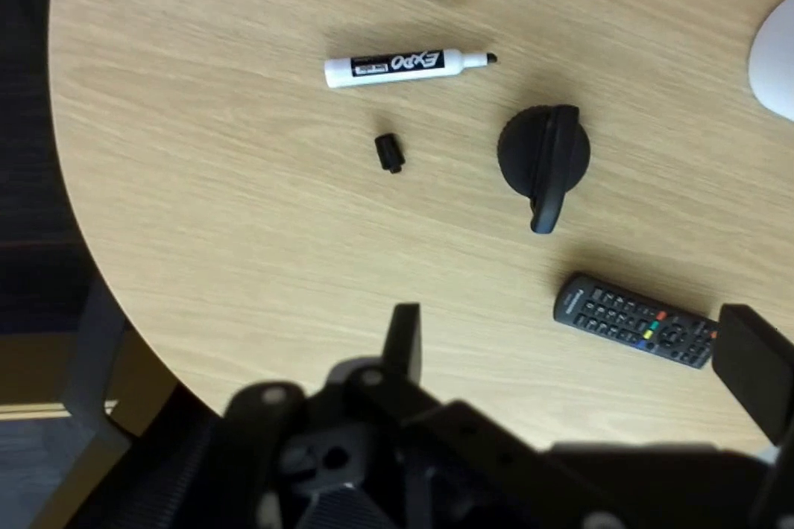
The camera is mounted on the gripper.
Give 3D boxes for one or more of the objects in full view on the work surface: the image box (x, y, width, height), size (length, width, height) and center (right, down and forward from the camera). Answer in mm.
- black knob: [497, 105, 93, 129], [68, 65, 62], [106, -76, 383] mm
- black marker cap: [375, 133, 30, 41], [26, 15, 15], [-5, -84, 412] mm

